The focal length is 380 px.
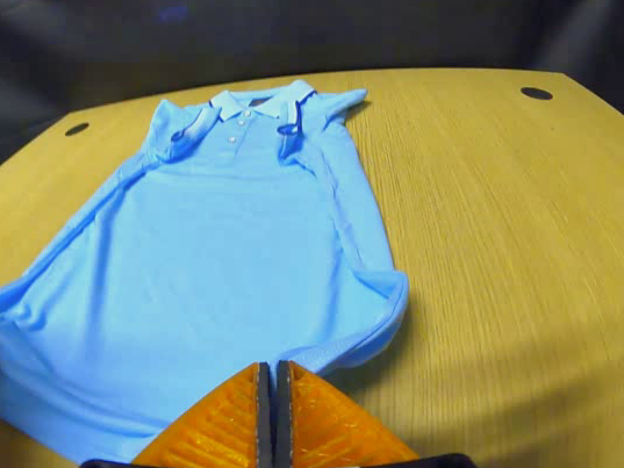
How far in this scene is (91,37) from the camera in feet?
1.728

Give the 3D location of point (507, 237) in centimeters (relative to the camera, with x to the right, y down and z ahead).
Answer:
(16.4, 0.6, 28.0)

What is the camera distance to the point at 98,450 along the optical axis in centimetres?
16.2

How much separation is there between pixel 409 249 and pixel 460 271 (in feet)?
0.149

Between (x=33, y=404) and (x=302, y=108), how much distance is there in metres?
0.502

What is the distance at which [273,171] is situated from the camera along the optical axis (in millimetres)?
387

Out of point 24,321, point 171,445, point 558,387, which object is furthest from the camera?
point 24,321

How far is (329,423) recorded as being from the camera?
4.01 inches

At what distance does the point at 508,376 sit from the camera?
191 mm

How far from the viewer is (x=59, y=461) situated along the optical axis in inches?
6.00

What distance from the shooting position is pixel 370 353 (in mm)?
187

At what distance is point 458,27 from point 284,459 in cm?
73.7

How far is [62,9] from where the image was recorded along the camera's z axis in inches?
17.89

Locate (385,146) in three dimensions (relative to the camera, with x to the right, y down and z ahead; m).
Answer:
(0.085, -0.110, 0.404)

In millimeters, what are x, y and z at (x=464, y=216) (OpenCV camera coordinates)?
(134, -15, 305)

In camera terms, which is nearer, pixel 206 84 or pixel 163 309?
pixel 163 309

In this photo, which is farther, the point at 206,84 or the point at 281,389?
the point at 206,84

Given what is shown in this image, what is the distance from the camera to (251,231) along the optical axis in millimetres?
319

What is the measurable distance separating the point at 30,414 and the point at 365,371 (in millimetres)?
228

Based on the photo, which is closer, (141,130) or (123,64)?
(141,130)

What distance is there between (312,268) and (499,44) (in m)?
0.649

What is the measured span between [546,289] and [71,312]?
0.373 metres

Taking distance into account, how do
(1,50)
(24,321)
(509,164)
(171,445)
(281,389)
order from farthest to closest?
(1,50) → (509,164) → (24,321) → (281,389) → (171,445)
